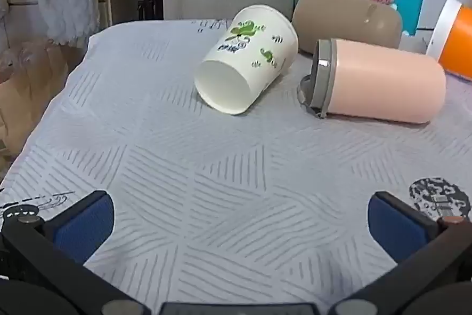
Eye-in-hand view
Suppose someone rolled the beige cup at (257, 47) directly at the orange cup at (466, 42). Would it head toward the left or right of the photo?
Right
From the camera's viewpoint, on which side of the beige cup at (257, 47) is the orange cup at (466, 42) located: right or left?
Right
